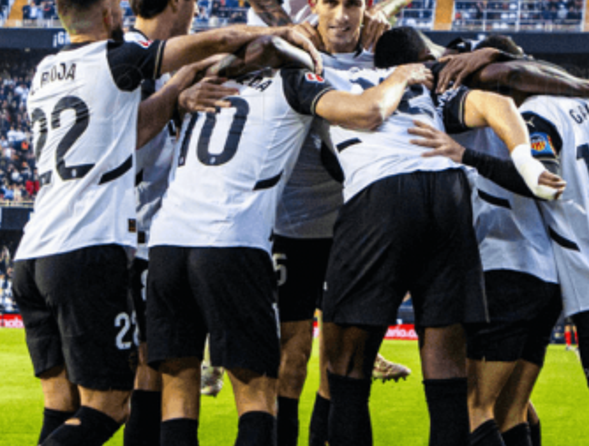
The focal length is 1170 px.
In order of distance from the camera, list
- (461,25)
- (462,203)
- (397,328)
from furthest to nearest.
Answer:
1. (461,25)
2. (397,328)
3. (462,203)

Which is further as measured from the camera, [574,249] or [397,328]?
[397,328]

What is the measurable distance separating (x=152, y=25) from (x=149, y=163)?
684mm

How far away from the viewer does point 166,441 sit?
4.84m

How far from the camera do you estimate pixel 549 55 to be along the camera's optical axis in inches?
1539

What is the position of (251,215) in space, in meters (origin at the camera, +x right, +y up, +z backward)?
(-0.17, 0.03, -4.79)

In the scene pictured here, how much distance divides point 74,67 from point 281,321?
4.88 ft

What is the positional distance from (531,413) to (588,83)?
1.65 m

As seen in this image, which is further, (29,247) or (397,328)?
(397,328)

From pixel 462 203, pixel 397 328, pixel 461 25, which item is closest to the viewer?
pixel 462 203

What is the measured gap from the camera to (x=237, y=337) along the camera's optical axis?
4661mm

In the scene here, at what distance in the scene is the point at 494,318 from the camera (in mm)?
4900

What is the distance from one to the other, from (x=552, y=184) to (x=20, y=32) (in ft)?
122

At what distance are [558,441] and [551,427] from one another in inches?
46.0

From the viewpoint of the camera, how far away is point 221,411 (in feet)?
42.4

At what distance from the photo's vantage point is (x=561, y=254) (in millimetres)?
4807

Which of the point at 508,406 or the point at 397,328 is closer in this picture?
the point at 508,406

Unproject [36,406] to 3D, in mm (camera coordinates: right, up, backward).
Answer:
(-2796, -1986, -13110)

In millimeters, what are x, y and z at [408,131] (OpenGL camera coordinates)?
(465, 375, -4762)

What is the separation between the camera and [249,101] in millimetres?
4977

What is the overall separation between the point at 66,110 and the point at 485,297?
196 cm

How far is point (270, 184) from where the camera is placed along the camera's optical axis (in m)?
4.90

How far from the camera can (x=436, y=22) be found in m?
39.9
